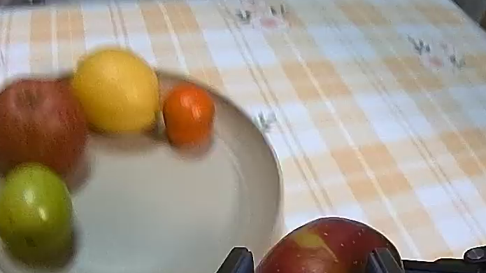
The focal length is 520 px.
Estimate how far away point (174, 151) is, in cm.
34.5
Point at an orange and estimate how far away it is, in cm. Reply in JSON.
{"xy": [188, 107], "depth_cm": 33.4}
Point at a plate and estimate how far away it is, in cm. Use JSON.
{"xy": [157, 211], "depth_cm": 30.9}
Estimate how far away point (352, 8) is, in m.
0.560
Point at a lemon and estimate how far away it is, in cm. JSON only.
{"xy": [115, 85], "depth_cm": 31.4}
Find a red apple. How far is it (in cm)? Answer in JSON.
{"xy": [33, 122], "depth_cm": 26.6}
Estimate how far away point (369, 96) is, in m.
0.448
